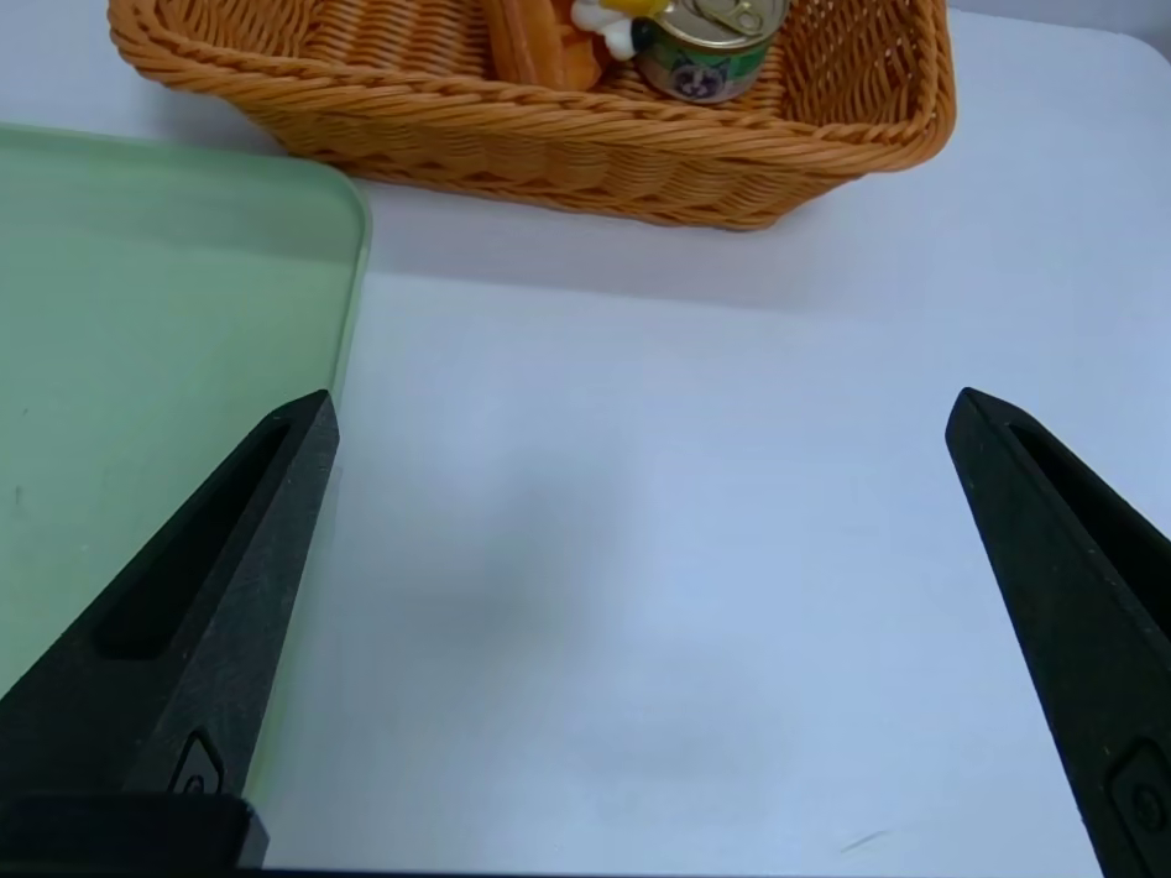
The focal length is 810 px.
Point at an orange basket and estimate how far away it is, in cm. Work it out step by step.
Position in the image: (357, 76)
Opposite edges: (245, 114), (955, 114)
Apparent span = 955 - 245 = 710 px
Actual span: about 25.9 cm
Distance = focal length * actual span / apparent span = 810 * 25.9 / 710 = 29.5 cm
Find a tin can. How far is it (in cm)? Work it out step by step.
Position in the image: (681, 66)
Opposite edges: (638, 51), (766, 51)
Apparent span = 766 - 638 = 128 px
Actual span: about 5.5 cm
Distance = focal length * actual span / apparent span = 810 * 5.5 / 128 = 34.8 cm
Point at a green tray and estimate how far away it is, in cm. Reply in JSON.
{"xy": [160, 261], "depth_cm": 32.7}
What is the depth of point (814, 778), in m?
0.278
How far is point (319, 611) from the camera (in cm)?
28.3
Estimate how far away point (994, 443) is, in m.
0.104
